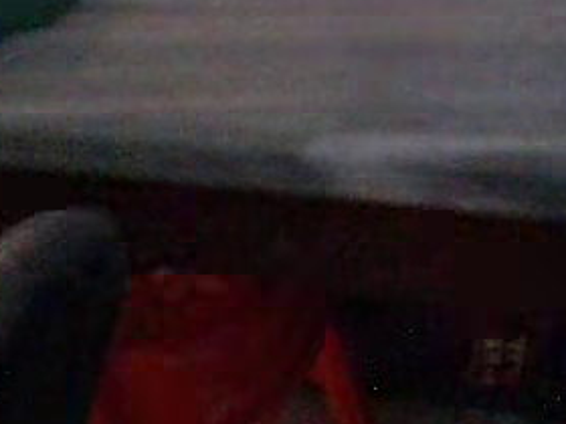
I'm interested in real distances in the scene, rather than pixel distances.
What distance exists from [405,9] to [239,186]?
90 mm

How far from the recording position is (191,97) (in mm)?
230

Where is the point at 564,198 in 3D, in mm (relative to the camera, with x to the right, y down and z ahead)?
(65, -3, 185)

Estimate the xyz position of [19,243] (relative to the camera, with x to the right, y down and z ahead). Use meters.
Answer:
(-0.027, 0.003, 0.086)

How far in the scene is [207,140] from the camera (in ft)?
0.702

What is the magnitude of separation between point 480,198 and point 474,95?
0.121ft

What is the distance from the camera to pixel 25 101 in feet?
0.783

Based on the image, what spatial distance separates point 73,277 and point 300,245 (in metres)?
0.133

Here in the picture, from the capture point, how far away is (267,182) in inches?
8.18

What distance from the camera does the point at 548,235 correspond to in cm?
19.0

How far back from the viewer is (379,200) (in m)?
0.199

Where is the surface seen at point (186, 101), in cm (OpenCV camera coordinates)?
(-2.6, -3.0, 22.9)

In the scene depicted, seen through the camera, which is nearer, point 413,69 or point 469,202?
point 469,202

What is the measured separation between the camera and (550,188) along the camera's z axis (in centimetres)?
18.6

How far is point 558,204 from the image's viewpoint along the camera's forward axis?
0.185 m

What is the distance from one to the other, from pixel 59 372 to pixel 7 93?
0.591 feet

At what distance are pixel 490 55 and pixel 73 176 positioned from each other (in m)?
0.120

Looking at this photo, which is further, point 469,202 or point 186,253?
point 186,253

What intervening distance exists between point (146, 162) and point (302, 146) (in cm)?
4.2

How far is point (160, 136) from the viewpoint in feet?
0.715
